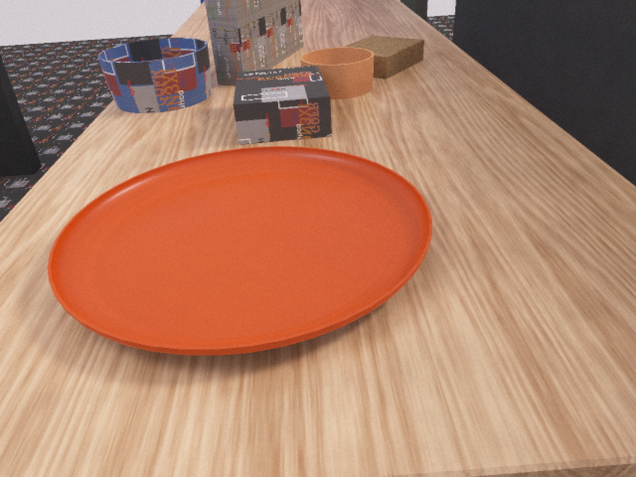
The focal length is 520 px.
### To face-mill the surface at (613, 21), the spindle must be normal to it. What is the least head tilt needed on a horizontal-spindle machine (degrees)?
About 0 degrees.

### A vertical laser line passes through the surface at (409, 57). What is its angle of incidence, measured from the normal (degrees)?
About 90 degrees.

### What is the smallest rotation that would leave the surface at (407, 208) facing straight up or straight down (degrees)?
About 28 degrees.

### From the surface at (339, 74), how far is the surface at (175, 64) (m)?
About 0.19 m.

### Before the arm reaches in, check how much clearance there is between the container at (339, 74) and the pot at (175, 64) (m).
About 0.11 m.

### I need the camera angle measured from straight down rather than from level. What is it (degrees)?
About 58 degrees.

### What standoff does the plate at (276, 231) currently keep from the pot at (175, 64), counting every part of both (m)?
About 0.19 m.

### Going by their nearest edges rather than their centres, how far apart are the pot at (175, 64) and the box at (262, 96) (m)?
About 0.06 m.

